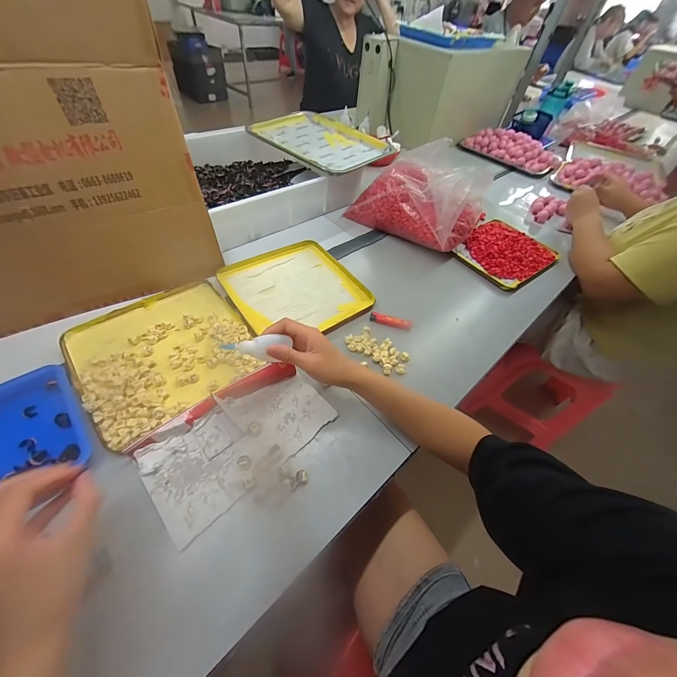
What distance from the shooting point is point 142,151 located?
1.401 ft

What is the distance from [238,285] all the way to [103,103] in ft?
0.973

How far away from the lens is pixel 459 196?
57.9 cm

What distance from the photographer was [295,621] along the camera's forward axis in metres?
0.468

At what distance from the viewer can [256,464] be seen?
14.62 inches

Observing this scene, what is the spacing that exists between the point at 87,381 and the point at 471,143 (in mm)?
1356

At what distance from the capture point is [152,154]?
0.436m

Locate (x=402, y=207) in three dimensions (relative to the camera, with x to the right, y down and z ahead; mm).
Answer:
(145, -298, 657)

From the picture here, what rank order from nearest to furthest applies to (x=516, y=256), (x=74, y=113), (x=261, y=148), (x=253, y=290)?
1. (x=74, y=113)
2. (x=253, y=290)
3. (x=516, y=256)
4. (x=261, y=148)

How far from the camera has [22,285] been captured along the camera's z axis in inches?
17.01

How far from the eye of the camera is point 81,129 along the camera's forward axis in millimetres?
378

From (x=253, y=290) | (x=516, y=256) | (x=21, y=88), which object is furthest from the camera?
(x=516, y=256)

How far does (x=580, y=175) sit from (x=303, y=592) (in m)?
1.395

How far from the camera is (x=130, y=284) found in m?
0.517

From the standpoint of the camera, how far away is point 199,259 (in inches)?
21.66

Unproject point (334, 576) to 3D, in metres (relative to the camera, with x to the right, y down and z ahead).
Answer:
(-0.007, 0.410, 0.498)

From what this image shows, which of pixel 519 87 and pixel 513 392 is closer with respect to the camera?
pixel 519 87

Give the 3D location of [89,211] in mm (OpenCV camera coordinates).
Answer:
(-371, -190, 430)

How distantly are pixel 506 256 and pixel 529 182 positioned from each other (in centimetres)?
57.2

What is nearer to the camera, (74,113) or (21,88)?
(21,88)

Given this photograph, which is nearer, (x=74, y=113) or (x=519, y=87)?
(x=74, y=113)

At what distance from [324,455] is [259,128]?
84.8 centimetres
